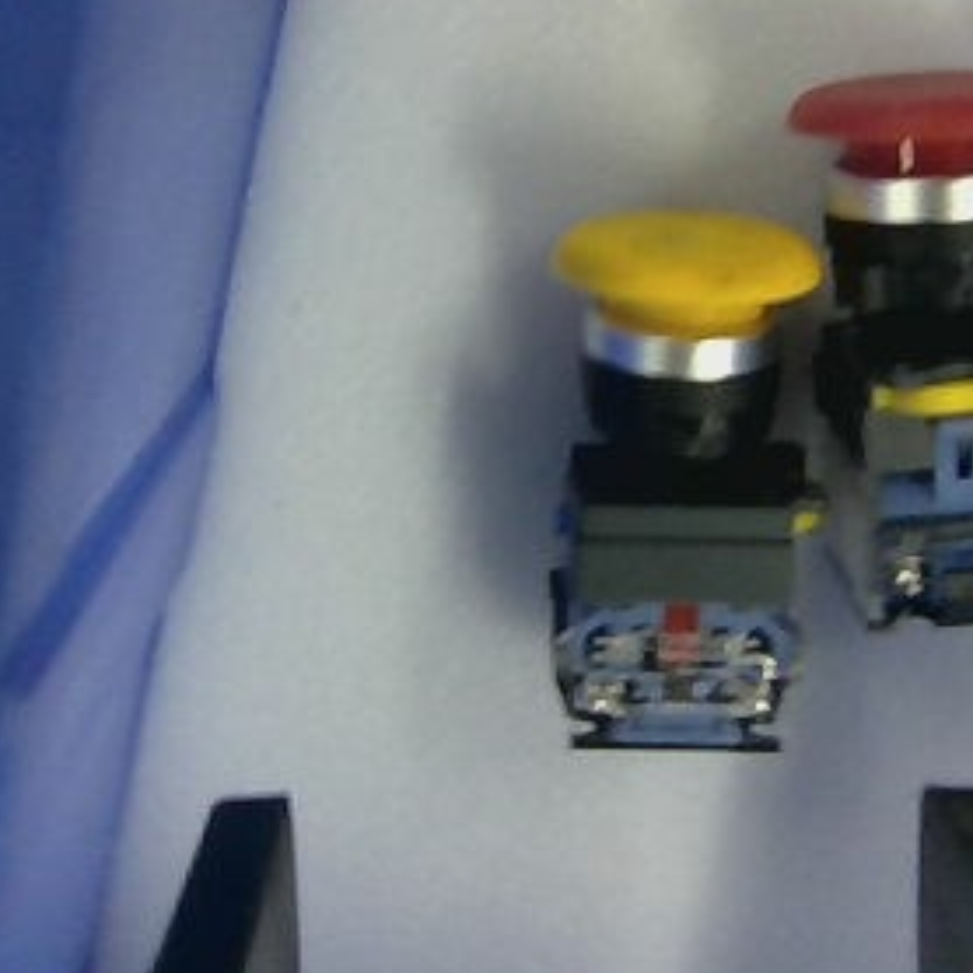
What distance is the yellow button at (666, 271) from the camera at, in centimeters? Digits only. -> 23
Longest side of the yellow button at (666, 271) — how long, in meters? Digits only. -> 0.04
